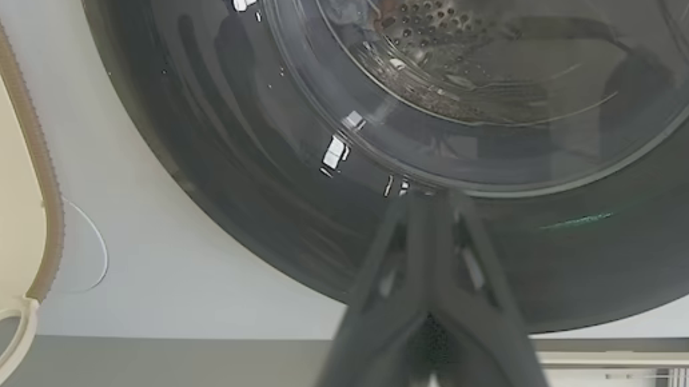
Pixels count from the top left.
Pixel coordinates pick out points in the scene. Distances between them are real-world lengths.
Could you work out the distance between the spot at pixel x=476, y=72 and the spot at pixel x=529, y=278? 14.9 cm
depth from camera for the spot at pixel x=529, y=278 45.0 cm
which is deeper the spot at pixel x=311, y=235 or the spot at pixel x=156, y=8 the spot at pixel x=311, y=235
Is the camera more than 20 cm away from the spot at pixel x=170, y=54? Reply YES or NO. YES
How far back from the lens is the spot at pixel x=138, y=4? 40.9 cm
How far does the spot at pixel x=119, y=27 lie from the point of view of this shot? 41.8 cm
What's the distance between the spot at pixel x=170, y=54 and the spot at pixel x=311, y=235? 15.5 cm
